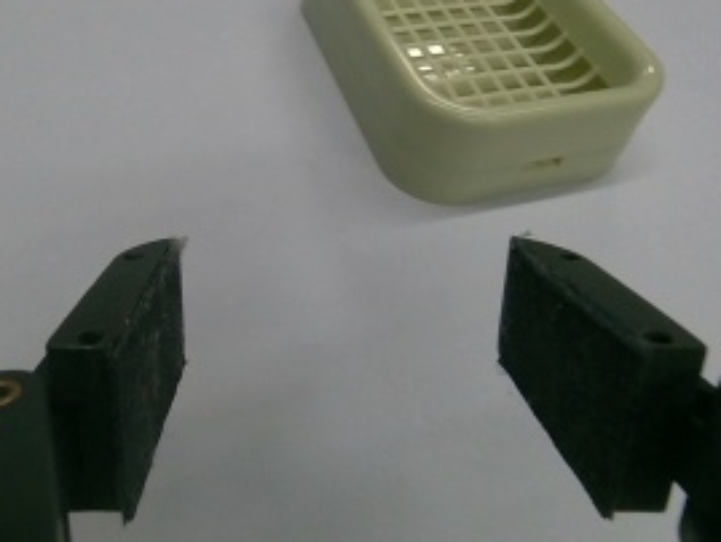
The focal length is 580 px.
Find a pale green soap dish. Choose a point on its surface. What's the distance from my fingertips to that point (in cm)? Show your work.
Where the fingertips would meet: at (331, 285), depth ≈ 11.4 cm
Pale green soap dish: at (499, 79), depth ≈ 19.2 cm
Forward = object depth − fingertip depth = 19.2 − 11.4 = 7.8 cm
Right of the fingertips ≈ 6.3 cm
Down from the fingertips ≈ -6.3 cm
Total distance = √(forward² + right² + down²) = √(7.8² + 6.3² + (-6.3)²) = 11.8 cm
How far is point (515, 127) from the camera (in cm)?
16.0
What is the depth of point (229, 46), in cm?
21.9
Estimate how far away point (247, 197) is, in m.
0.18
